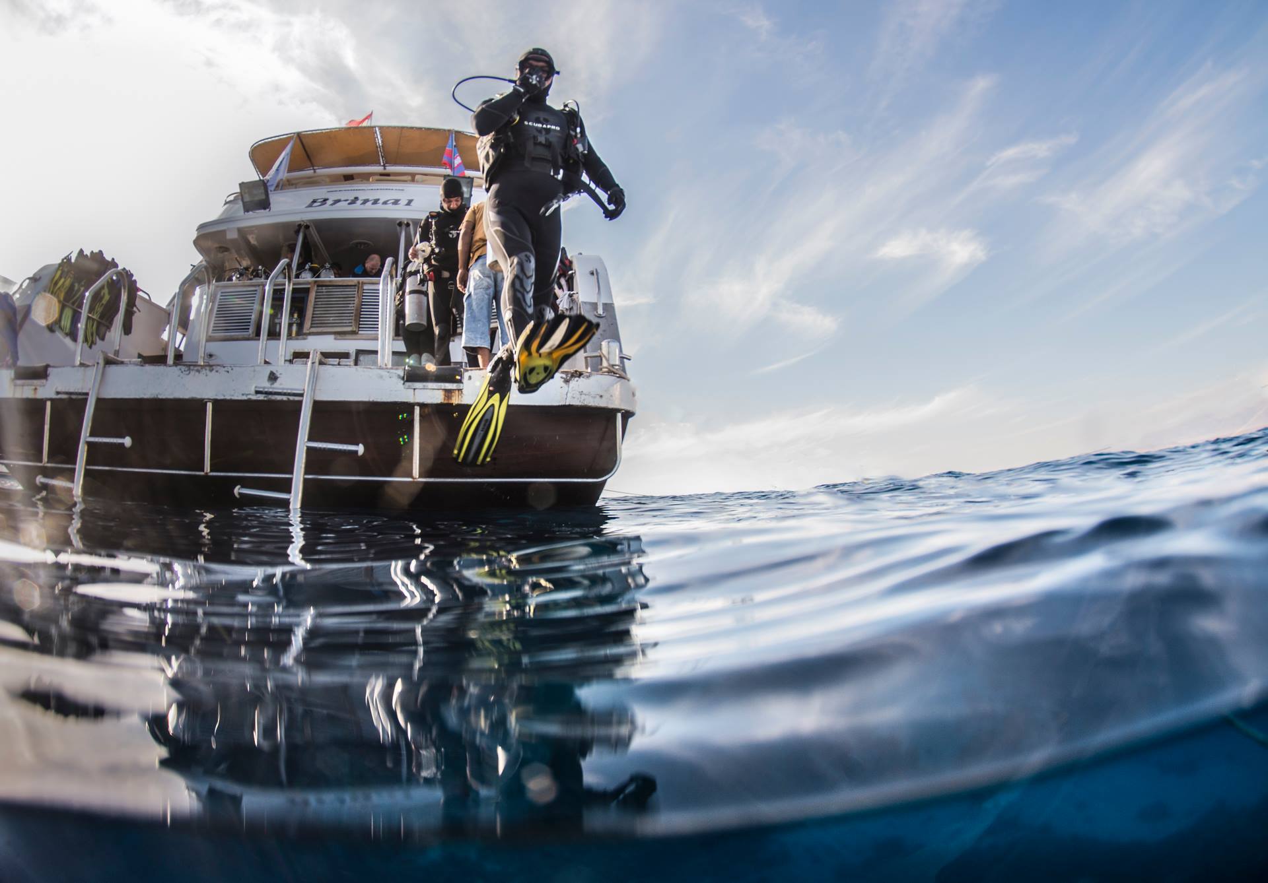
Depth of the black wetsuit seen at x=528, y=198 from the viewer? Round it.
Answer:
Approx. 475 centimeters
